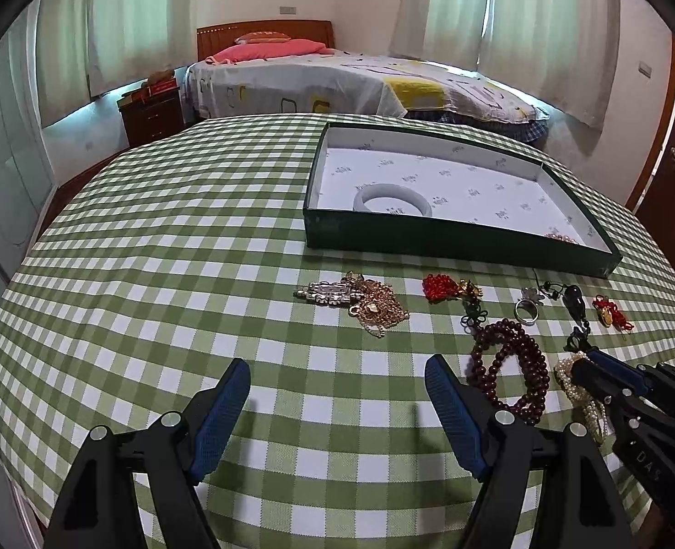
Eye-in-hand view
Q1. The point at (390,225) or the wooden nightstand at pixel (152,111): which one is nearer the camera?
A1. The point at (390,225)

Q2. Depth comparison between the green tray at pixel (449,248) and the bed at pixel (335,84): which is farther?
A2. The bed

Q3. how far between the wooden nightstand at pixel (152,111) and the bed at pixel (335,84)
(Unit: m)
A3. 1.64 m

Q4. Please tell me the depth of the point at (440,308) as seen from the camera. (Unit: m)
A4. 0.18 m

